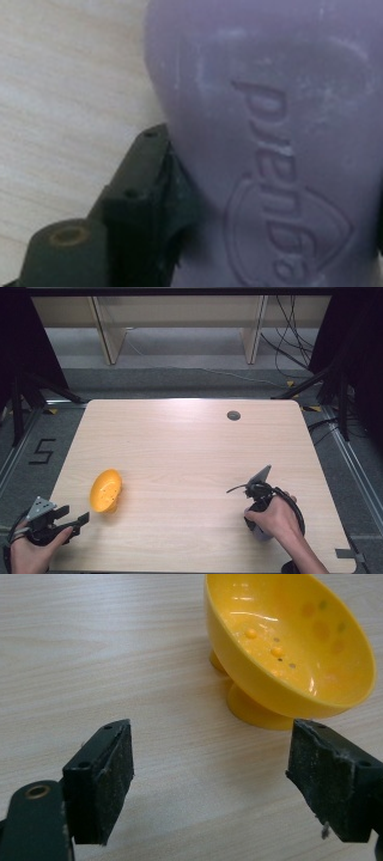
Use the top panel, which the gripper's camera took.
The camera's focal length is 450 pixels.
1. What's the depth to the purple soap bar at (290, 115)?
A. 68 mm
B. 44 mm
A. 68 mm
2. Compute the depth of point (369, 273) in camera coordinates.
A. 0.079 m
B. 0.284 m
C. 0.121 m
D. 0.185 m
A. 0.079 m
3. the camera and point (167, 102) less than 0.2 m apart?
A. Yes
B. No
A. Yes
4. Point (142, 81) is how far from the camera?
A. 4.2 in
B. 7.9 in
A. 4.2 in
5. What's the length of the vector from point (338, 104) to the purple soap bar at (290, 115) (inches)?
0.3 in
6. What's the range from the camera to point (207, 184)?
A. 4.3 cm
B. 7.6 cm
B. 7.6 cm
